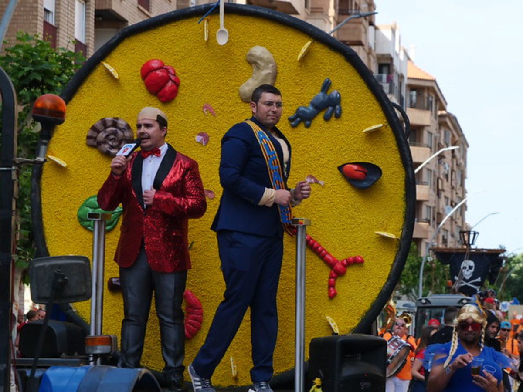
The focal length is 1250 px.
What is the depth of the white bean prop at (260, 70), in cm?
698.4
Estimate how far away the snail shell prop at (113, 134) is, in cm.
711.3
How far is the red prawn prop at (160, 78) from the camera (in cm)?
709.0
